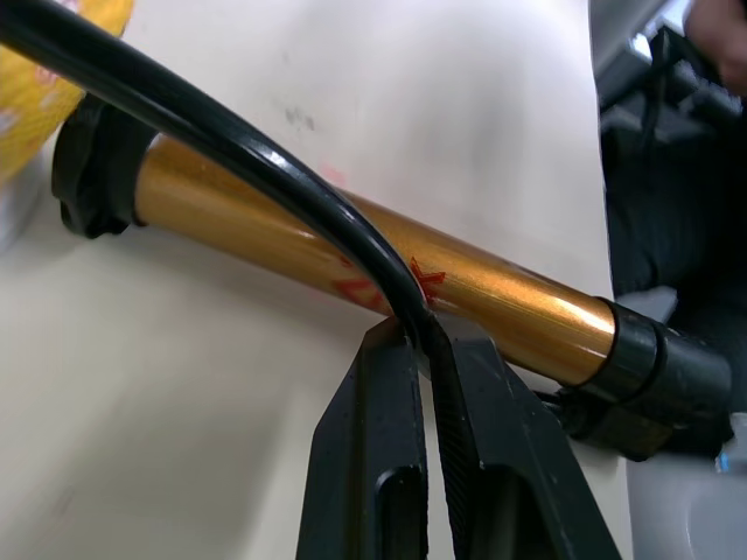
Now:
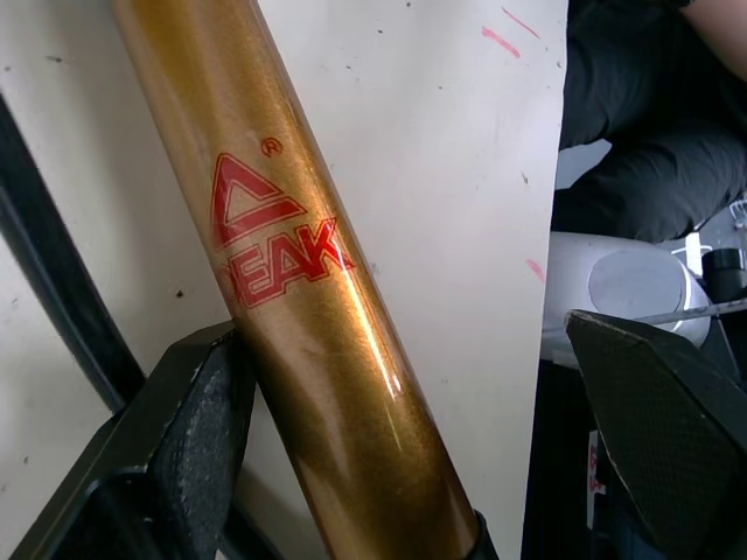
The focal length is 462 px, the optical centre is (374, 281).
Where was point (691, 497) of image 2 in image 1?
on the gripper
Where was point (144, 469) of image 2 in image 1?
on the gripper
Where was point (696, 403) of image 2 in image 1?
on the gripper
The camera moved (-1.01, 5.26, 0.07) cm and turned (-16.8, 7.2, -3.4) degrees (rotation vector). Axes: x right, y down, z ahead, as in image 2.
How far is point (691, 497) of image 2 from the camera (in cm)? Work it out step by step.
Match in image 1: it moves with the camera, so can't triangulate
Depth ~ 6.3 cm
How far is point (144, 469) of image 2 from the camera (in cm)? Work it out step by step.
Match in image 1: it moves with the camera, so can't triangulate
Depth ~ 5.4 cm
